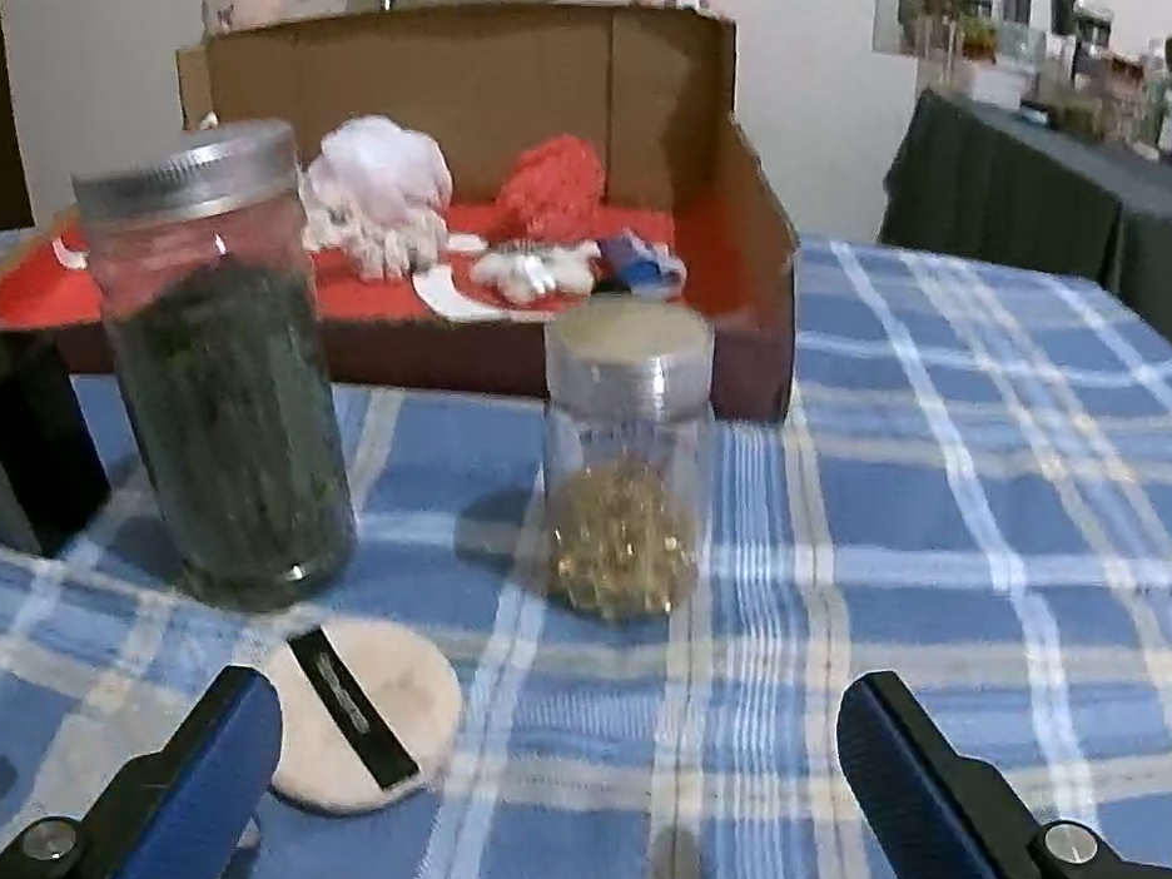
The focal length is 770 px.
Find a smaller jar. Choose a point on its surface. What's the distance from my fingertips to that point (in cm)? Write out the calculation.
Where the fingertips would meet: pixel (560, 682), depth: about 12.9 cm
Smaller jar: pixel (626, 361), depth: about 16.7 cm
Ahead = object depth - fingertip depth = 16.7 - 12.9 = 3.8 cm
Right of the fingertips: about 1.5 cm
Down from the fingertips: about -6.0 cm
Total distance = sqrt(ahead^2 + right^2 + down^2) = sqrt(3.8^2 + 1.5^2 + (-6.0)^2) = 7.3 cm
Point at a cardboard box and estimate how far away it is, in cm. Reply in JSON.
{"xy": [495, 79], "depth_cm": 44.7}
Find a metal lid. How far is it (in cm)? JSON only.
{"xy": [237, 163], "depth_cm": 14.5}
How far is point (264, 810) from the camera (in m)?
0.155
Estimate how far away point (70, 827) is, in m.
0.067
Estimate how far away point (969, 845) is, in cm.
6.8
